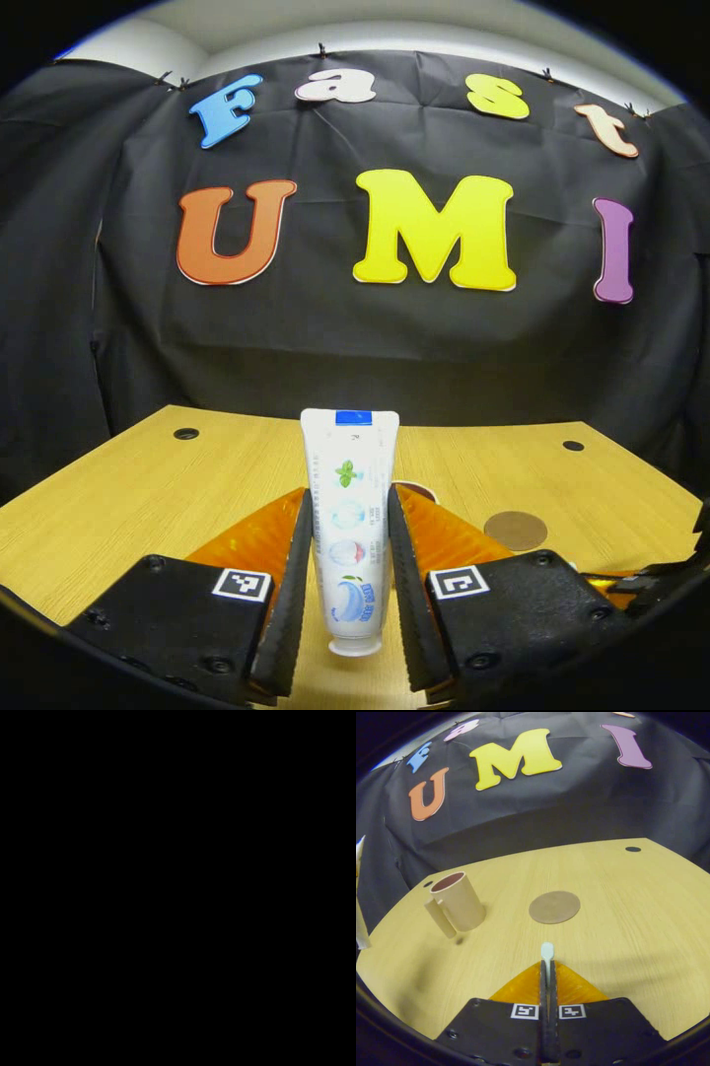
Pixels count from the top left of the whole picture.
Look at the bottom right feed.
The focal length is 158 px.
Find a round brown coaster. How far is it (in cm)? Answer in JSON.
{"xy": [554, 907], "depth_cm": 27.9}
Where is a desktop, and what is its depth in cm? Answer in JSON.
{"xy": [652, 919], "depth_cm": 20.5}
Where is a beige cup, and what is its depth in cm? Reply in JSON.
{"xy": [457, 902], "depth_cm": 22.7}
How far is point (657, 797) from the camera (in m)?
0.38
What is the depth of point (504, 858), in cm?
60.2
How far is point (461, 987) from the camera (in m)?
0.15
